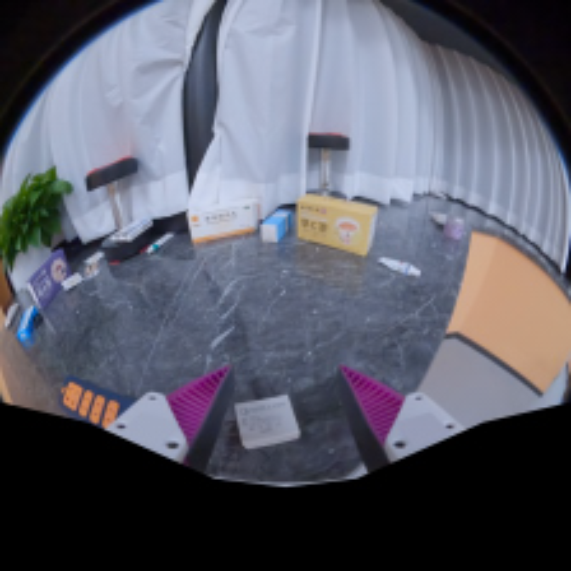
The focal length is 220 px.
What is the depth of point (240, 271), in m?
0.420
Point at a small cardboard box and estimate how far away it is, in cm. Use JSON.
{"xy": [342, 225], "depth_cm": 45.6}
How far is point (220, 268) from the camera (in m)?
0.429
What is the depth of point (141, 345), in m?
0.265
